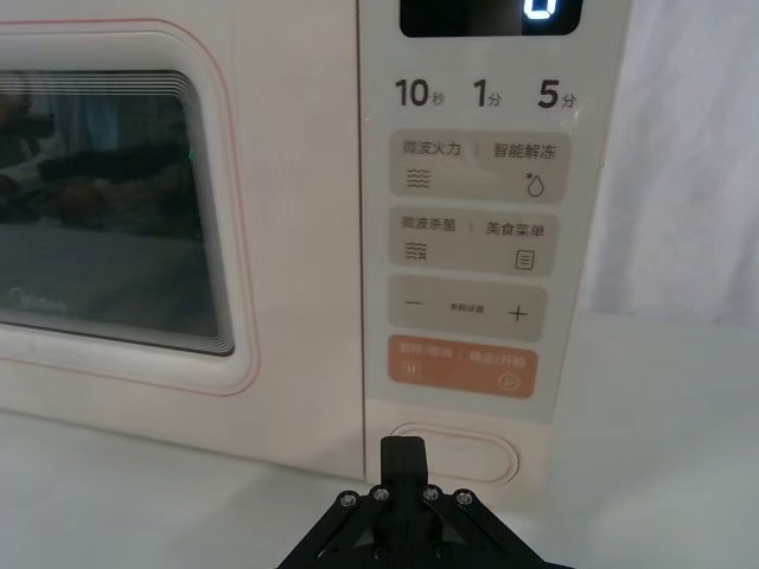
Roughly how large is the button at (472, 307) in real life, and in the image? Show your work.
Physical size ≈ 5.7 cm
Endpoints: (391, 299), (544, 315)
Size in pixels = √((544 - 391)² + (315 - 299)²) = 154 px
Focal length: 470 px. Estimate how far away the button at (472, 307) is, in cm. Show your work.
Distance from the camera = focal length × physical size / size in pixels = 470 × 5.7 / 154 = 17.4 cm
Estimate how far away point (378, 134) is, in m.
0.16
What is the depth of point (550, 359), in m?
0.18
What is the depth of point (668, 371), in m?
0.34
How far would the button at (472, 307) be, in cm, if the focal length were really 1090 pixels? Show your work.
Distance from the camera = focal length × physical size / size in pixels = 1090 × 5.7 / 154 = 40.3 cm
